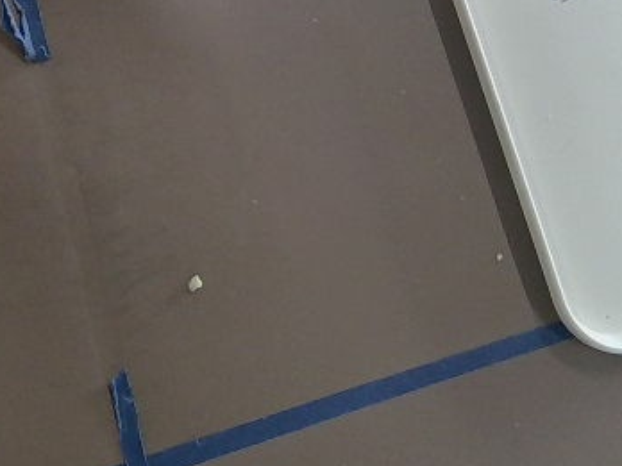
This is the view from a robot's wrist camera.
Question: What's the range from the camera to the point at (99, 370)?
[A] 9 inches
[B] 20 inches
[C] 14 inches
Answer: C

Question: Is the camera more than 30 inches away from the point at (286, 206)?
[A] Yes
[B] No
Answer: B

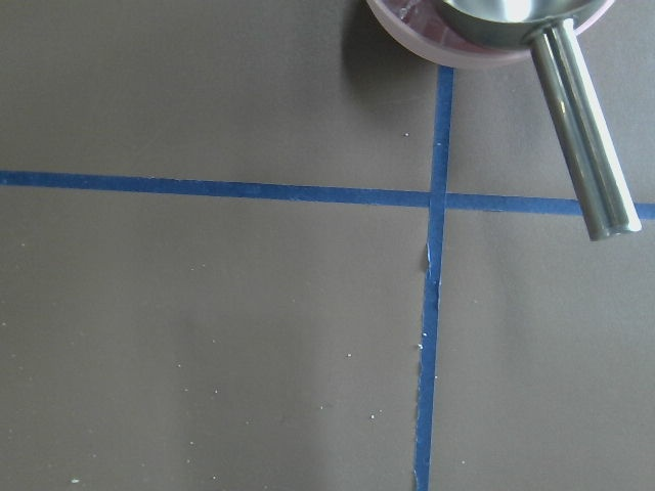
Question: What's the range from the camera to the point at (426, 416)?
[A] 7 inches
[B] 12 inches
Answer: B

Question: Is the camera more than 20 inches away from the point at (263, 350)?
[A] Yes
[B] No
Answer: B

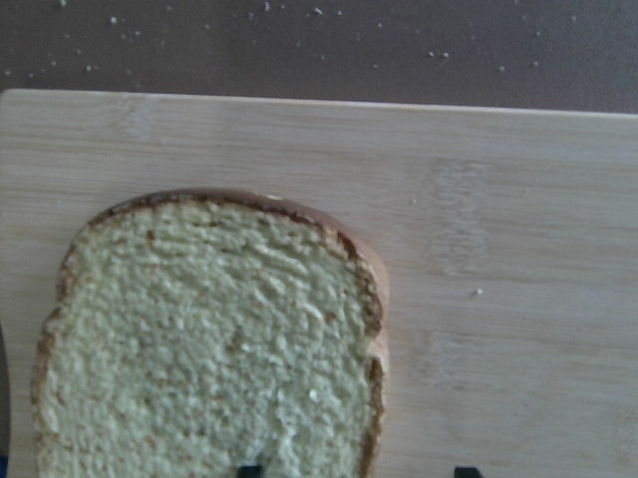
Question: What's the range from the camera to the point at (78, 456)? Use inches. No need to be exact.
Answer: 6 inches

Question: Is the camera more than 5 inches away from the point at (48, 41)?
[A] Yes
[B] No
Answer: A

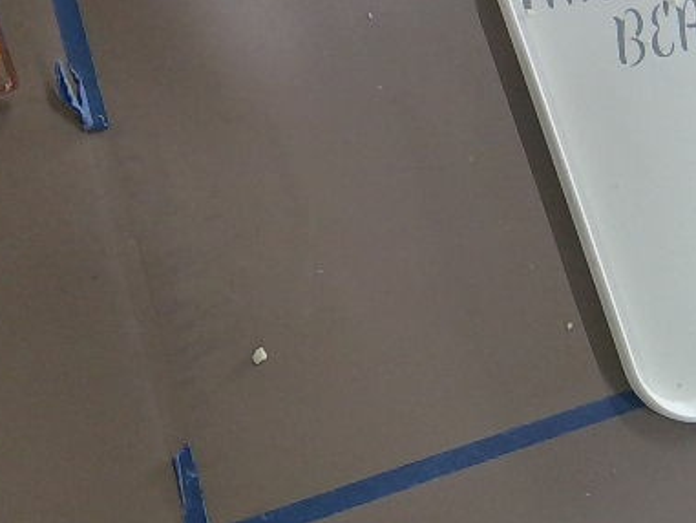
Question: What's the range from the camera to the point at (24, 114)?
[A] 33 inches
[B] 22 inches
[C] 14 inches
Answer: C

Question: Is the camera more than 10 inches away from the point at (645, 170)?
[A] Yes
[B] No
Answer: A

